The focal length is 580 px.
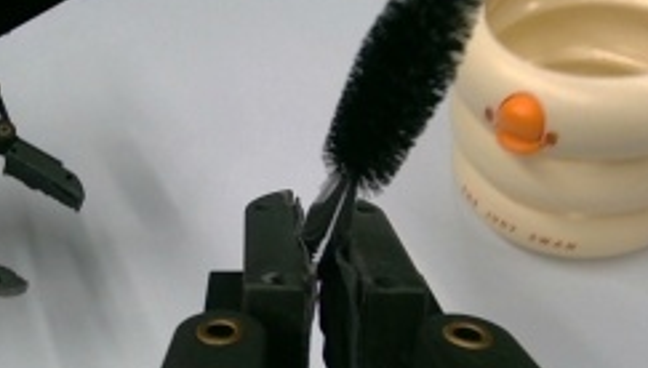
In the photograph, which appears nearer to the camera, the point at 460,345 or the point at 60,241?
the point at 460,345

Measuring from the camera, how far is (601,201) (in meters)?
0.218

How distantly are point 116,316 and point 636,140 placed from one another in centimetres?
24.3

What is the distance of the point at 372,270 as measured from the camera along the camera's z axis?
81 millimetres

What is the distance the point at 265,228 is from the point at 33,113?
38.2cm

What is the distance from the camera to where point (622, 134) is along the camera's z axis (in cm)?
19.4

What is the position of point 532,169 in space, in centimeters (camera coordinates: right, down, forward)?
(7.4, -0.5, 22.1)

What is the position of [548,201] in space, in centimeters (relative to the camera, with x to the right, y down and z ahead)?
(8.3, 0.7, 22.9)

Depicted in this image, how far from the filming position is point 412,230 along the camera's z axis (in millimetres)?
289

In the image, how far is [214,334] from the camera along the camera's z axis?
0.073m

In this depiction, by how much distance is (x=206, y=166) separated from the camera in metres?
0.343

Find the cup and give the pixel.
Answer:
[606,76]

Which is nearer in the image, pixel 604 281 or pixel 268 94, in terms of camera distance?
pixel 604 281

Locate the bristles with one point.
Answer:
(406, 62)

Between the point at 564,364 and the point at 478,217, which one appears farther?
the point at 478,217

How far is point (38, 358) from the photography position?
0.944 feet

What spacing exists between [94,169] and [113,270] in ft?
0.275

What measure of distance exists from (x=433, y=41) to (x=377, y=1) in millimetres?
342

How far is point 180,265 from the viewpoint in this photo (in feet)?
0.998
